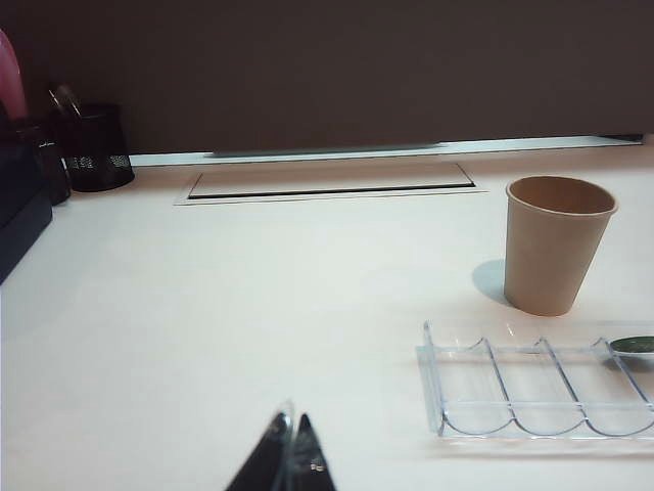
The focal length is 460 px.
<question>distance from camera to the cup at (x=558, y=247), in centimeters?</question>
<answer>33.5 cm.</answer>
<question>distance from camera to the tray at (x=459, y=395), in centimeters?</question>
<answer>29.6 cm.</answer>
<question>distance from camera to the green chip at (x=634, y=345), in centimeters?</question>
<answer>31.3 cm.</answer>
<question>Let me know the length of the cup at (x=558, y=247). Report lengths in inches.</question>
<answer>4.3 in.</answer>
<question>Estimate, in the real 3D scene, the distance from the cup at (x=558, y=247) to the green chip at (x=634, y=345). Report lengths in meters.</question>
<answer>0.080 m.</answer>
